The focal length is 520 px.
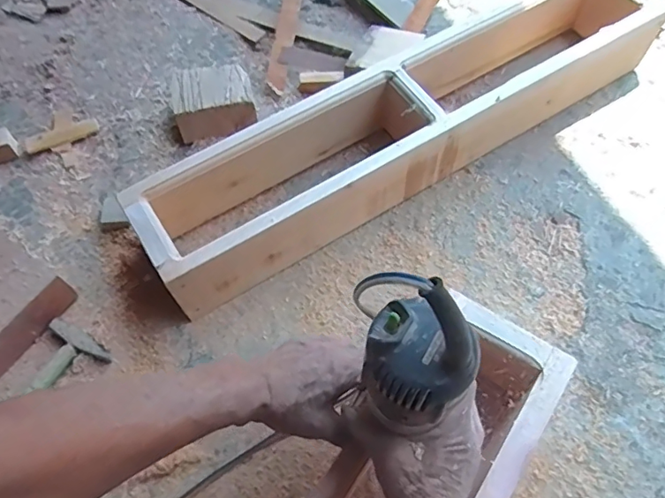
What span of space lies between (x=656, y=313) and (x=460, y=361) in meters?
0.481

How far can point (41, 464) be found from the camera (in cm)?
27.8

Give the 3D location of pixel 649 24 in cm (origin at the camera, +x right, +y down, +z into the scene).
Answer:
(45.6, -32.1, 76.4)

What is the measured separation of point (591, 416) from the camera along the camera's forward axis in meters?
0.597

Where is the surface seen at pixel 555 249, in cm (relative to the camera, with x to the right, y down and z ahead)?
(30.8, 0.2, 71.2)

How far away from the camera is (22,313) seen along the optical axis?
624 millimetres

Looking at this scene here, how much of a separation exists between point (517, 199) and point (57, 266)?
0.658 meters

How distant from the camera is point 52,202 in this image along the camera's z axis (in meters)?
0.783

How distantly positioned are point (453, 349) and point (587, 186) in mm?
554

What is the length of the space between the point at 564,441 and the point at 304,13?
81.1 cm

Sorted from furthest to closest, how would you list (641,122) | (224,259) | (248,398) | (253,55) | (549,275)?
(253,55) > (641,122) > (549,275) > (224,259) > (248,398)

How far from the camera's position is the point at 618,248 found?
2.306 feet

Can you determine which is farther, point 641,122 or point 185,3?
point 185,3

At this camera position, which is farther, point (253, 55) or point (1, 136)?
point (253, 55)

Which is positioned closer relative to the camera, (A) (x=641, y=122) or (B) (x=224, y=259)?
(B) (x=224, y=259)

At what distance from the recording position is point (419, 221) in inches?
29.15

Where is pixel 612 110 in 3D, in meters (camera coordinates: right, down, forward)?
(0.435, -0.213, 0.816)

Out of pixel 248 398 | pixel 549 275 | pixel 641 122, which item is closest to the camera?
pixel 248 398

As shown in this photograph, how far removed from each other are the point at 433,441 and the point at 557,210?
458 mm

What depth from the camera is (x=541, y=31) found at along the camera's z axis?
86.9 centimetres

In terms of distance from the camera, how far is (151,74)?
90.7 cm

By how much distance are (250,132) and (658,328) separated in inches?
22.82

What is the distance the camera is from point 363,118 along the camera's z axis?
30.19 inches
